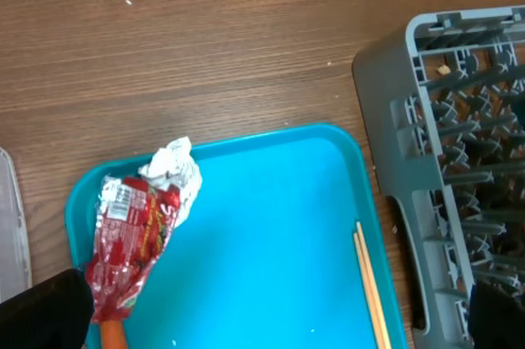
Query: If the red snack wrapper is the target, which direction of camera turn would correct the aim, left or right?
[A] left [B] right
Result: A
Query: With the camera's leftward direction counted as positive, is the sideways correction the gripper needs to line up with the red snack wrapper positive or negative?
[A] positive [B] negative
Result: A
